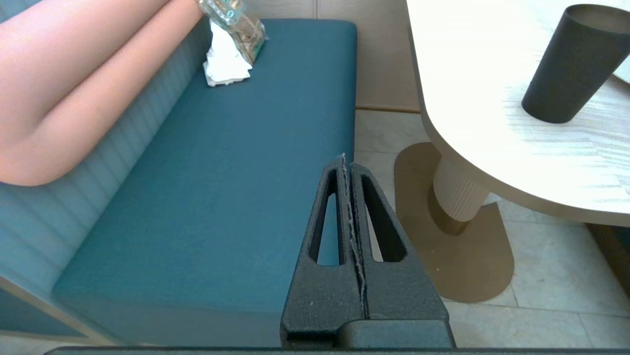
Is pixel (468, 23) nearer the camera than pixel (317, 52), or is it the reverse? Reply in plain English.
Weighing pixel (468, 23) against pixel (317, 52) for camera distance, the nearer is pixel (468, 23).

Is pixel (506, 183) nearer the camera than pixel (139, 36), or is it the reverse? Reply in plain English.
Weighing pixel (506, 183) against pixel (139, 36) for camera distance, the nearer is pixel (506, 183).

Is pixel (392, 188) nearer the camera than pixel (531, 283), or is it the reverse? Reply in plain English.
Weighing pixel (392, 188) against pixel (531, 283) for camera distance, the nearer is pixel (531, 283).

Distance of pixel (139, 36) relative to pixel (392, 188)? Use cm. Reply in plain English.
The actual distance between pixel (392, 188) and pixel (139, 36) is close to 101.8 cm.

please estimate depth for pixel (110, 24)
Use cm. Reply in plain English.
Pixel (110, 24) appears at a camera distance of 62.1 cm.

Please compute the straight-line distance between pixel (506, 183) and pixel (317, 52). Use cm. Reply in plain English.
The Euclidean distance from pixel (506, 183) to pixel (317, 52) measures 95.5 cm.

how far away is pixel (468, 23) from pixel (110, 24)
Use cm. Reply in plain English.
The estimated distance from pixel (468, 23) to pixel (110, 24) is 69.6 cm.

